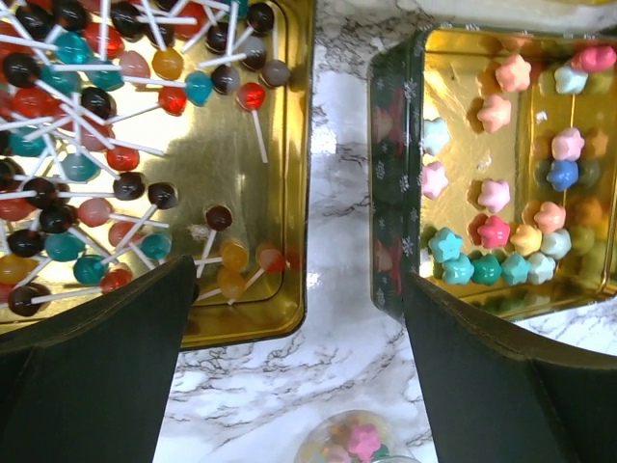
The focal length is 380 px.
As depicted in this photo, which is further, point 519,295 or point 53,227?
point 519,295

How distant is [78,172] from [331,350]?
183 millimetres

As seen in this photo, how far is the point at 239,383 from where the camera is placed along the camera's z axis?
24.0 centimetres

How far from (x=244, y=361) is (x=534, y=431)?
199 mm

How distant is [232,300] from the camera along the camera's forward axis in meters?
0.22

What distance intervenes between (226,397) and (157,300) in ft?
0.48

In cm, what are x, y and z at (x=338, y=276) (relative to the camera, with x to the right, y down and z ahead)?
(1.8, 2.6, 24.9)

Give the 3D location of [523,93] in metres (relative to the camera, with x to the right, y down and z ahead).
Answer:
(0.150, -0.101, 0.265)

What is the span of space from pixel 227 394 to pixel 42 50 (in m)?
0.21

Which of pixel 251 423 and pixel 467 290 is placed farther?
pixel 467 290

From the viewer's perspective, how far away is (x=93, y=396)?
8.3 cm

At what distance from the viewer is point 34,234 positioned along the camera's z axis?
17.7 cm

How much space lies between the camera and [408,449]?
11.67 inches

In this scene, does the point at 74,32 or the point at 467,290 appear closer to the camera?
the point at 74,32

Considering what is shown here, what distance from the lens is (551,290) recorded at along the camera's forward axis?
27.6 centimetres

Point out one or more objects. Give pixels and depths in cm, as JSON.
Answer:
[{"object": "star-candy tin", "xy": [390, 193], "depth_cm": 21.9}, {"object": "lollipop tin", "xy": [290, 193], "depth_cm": 21.1}]

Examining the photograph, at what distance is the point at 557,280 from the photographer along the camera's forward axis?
0.952 feet

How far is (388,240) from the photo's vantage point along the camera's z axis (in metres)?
0.23
